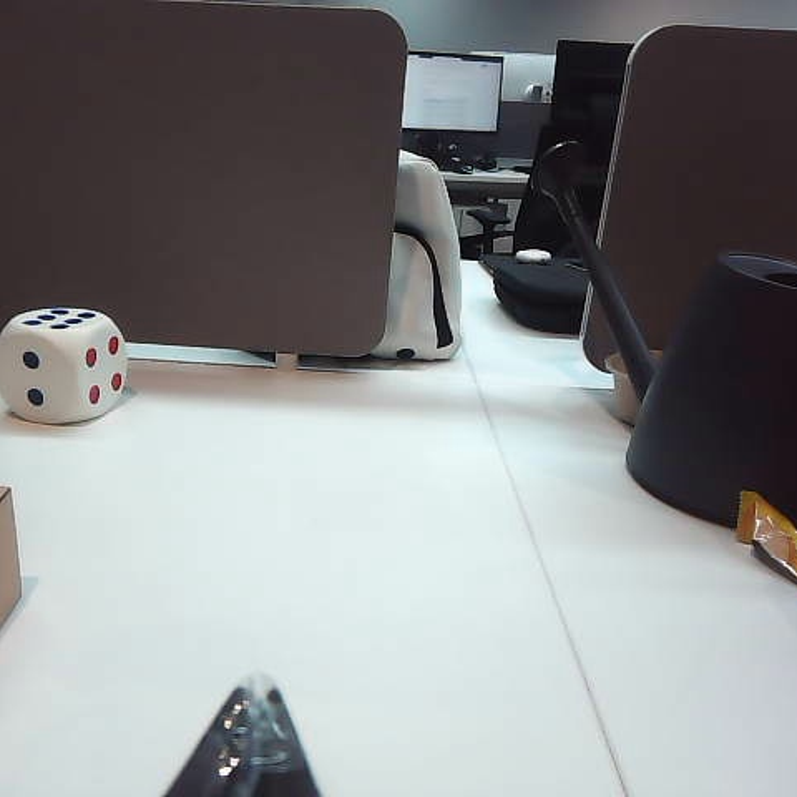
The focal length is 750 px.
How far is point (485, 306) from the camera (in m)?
1.114
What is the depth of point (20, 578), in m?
0.411
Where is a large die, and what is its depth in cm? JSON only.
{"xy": [63, 364], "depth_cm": 61.1}
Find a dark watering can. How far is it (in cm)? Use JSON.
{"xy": [741, 391], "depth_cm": 51.6}
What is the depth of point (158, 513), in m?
0.506
